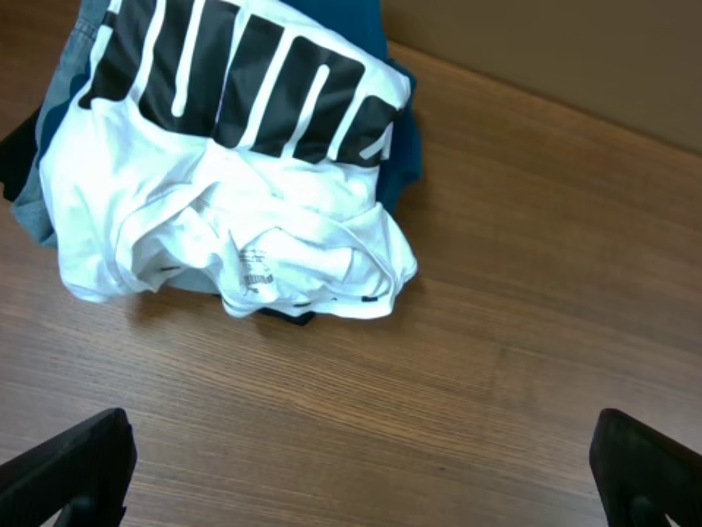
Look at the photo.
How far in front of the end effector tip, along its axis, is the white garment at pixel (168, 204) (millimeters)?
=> 198 mm
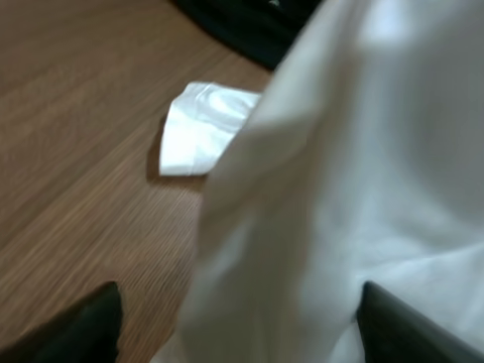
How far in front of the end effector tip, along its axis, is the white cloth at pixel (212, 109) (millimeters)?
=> 248 mm
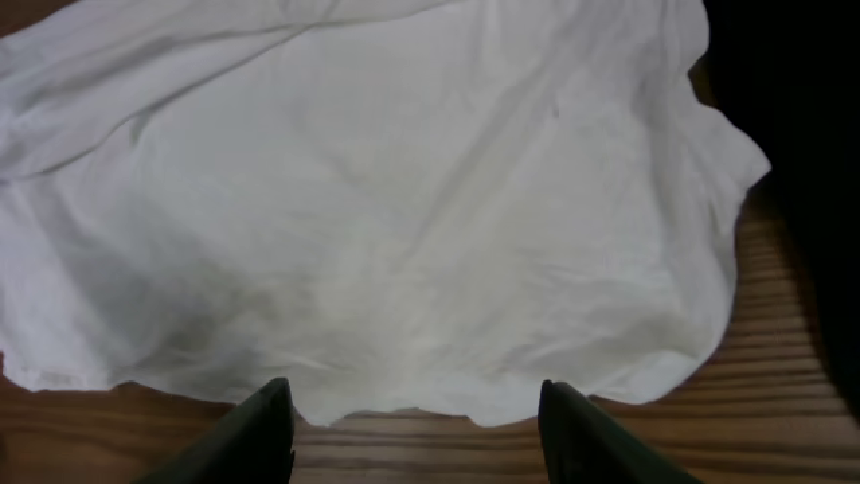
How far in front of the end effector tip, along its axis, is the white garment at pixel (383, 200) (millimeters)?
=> 199 mm
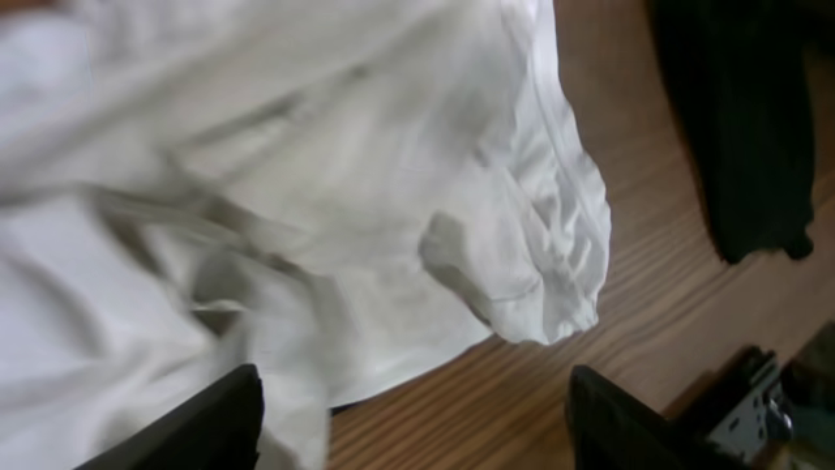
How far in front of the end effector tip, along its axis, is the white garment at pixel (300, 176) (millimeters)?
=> 102 mm
